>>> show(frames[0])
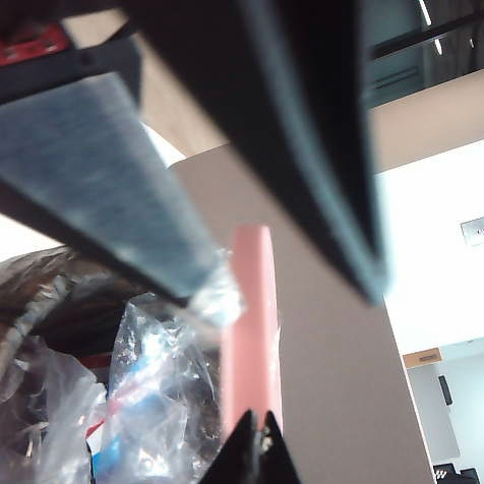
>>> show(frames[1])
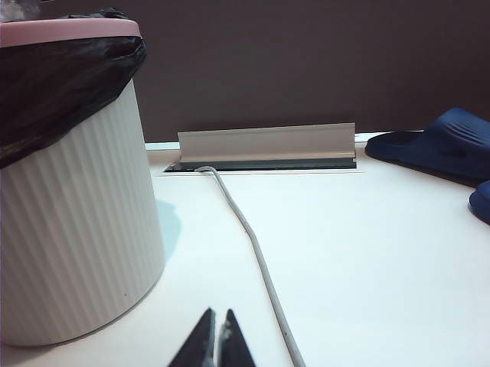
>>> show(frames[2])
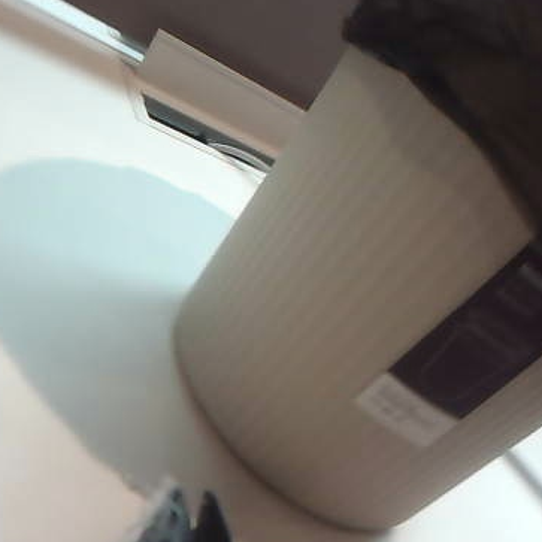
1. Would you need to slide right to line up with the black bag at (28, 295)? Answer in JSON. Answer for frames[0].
{"result": false}
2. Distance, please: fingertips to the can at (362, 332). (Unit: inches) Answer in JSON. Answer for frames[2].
{"result_in": 8.2}
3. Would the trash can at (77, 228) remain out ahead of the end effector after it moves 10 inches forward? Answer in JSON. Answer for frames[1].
{"result": false}
